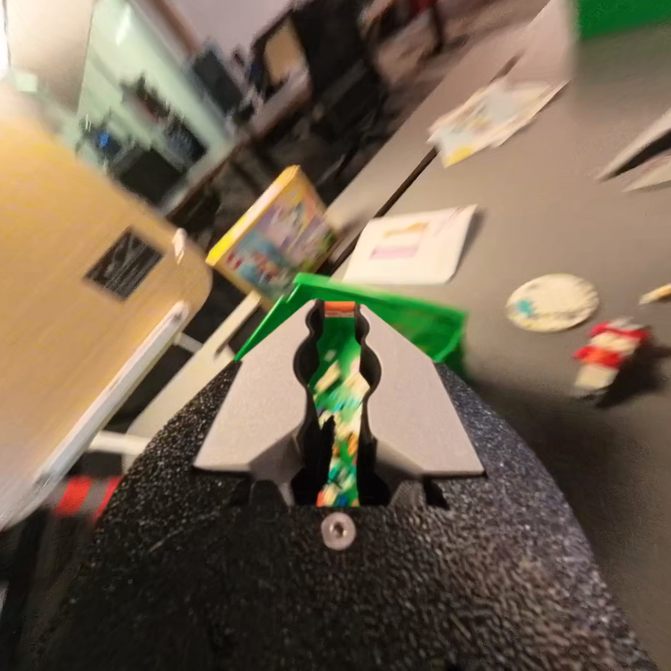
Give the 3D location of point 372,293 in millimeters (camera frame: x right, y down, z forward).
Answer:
(34, -39, 264)

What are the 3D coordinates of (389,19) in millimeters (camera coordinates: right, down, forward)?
(785, -4618, 4118)

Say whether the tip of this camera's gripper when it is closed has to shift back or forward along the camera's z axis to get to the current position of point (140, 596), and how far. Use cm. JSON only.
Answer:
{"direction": "back", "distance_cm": 11.0}

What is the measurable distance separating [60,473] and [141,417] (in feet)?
1.022

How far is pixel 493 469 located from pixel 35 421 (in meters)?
0.382

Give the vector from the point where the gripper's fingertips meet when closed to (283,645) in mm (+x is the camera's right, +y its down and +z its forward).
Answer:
(-7, 57, -114)

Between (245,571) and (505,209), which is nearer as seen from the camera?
(245,571)

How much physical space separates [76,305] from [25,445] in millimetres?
138

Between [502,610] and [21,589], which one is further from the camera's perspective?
[21,589]

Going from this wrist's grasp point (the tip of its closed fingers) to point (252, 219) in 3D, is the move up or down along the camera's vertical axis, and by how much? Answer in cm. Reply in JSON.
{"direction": "up", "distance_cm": 15.6}

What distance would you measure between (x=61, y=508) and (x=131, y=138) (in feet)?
20.142

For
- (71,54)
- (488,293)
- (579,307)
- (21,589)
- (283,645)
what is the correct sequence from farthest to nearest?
(21,589) > (71,54) > (488,293) > (579,307) > (283,645)

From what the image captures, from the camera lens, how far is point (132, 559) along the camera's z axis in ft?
0.161

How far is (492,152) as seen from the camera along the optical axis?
17.34 inches

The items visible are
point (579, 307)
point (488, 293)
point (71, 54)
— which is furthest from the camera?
point (71, 54)

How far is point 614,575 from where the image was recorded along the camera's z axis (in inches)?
6.80

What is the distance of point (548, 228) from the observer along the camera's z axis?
0.321 meters

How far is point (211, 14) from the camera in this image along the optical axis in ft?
16.162

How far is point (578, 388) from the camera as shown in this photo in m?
0.231

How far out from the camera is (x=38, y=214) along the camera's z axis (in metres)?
0.256

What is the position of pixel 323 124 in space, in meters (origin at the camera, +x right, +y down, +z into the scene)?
(-0.084, -1.474, 1.964)

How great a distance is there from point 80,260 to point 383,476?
0.346 metres

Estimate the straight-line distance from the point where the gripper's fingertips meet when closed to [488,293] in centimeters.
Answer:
24.0

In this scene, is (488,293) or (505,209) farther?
(505,209)

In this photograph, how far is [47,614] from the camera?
149.0 centimetres

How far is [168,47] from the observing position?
14.406 ft

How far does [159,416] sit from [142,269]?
340mm
